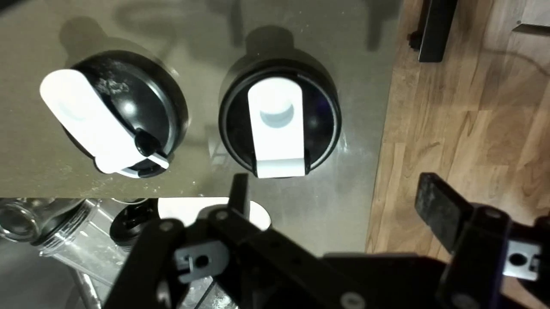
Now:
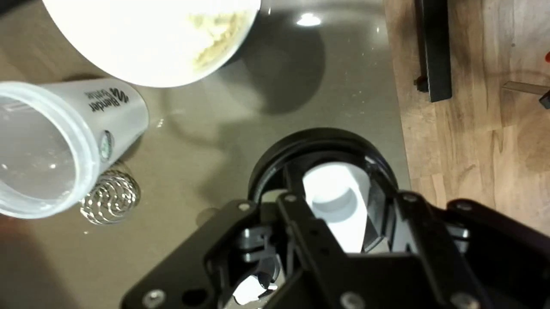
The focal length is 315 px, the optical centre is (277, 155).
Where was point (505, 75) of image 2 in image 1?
[499, 55]
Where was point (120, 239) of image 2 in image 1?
out of view
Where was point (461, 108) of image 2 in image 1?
[445, 79]
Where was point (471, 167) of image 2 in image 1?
[435, 143]
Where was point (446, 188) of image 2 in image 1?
[405, 159]
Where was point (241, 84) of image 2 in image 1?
out of view
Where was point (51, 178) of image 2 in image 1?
out of view
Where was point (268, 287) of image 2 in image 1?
[156, 161]
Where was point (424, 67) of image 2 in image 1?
[423, 20]
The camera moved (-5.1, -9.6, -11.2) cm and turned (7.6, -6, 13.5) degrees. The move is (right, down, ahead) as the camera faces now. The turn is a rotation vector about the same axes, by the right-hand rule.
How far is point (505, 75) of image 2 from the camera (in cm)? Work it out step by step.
Match in image 1: (499, 55)
Lens distortion: small
With the camera's turn undone = (499, 55) rotated by (-7.6, 6, -13.5) degrees = (514, 39)
Shift in y = 39 - 75 = -36 px
Pixels from centre = 39 - 155 = -116 px
Depth = (focal length × move down - pixels from centre × move ahead) / shift = (315 × (-9.6) - (-116) × (-11.2)) / (-36) = (-3024 - 1299.2) / (-36) = -4323.2 / (-36) = 120.1 cm
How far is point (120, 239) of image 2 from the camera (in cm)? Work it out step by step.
Match in image 1: out of view, so can't triangulate
Estimated depth ≈ 38.7 cm
